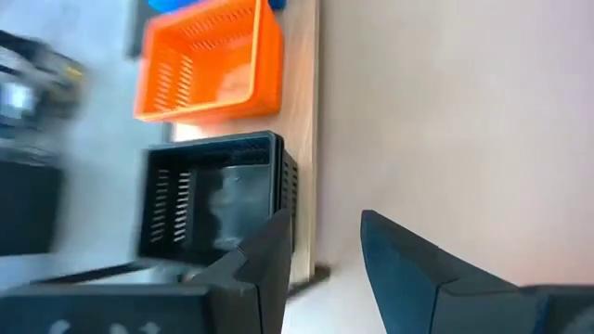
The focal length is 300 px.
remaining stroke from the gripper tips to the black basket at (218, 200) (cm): 20.6
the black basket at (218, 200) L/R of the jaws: left
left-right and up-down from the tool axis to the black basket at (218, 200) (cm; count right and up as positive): -10.1, -9.1
